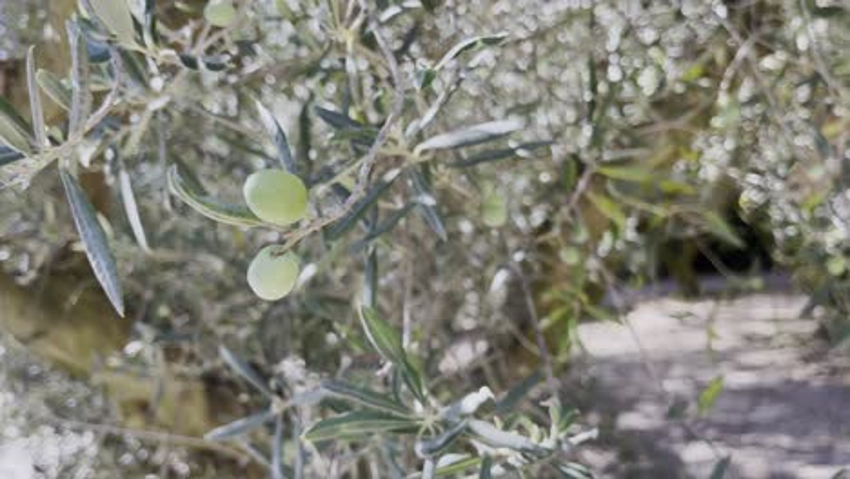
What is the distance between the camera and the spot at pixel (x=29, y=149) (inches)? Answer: 17.3 inches
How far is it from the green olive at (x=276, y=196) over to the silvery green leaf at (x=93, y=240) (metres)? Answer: 0.079 metres
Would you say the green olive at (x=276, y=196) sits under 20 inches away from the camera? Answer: yes
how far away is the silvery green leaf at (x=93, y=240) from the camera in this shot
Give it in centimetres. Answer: 44.8 centimetres
